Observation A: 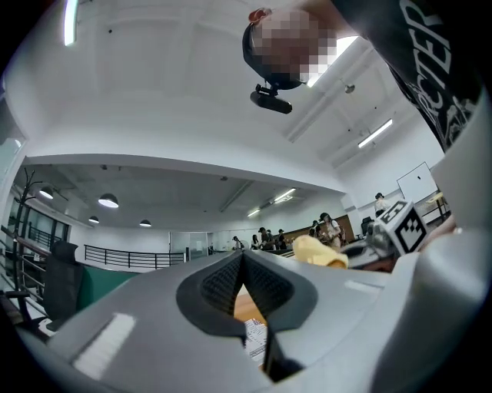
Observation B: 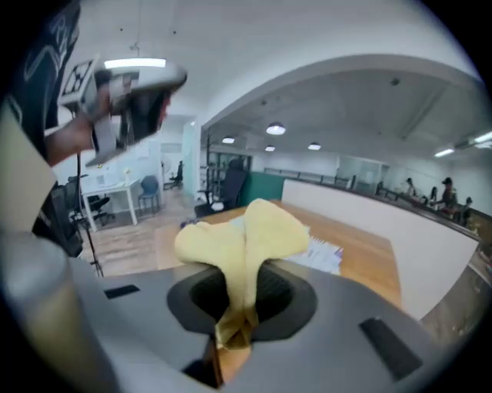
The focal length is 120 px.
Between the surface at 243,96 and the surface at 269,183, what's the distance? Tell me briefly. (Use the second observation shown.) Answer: roughly 1.4 meters
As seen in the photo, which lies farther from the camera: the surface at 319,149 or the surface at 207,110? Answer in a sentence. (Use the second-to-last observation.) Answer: The surface at 319,149 is the farther one.
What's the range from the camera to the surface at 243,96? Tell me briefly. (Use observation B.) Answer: Approximately 1.4 meters.
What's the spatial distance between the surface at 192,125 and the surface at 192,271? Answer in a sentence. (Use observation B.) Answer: They're about 3.6 meters apart.
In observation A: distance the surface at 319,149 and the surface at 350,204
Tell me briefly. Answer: Somewhere around 2.3 meters.
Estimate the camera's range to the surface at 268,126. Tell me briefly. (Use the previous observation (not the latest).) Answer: About 2.4 meters.
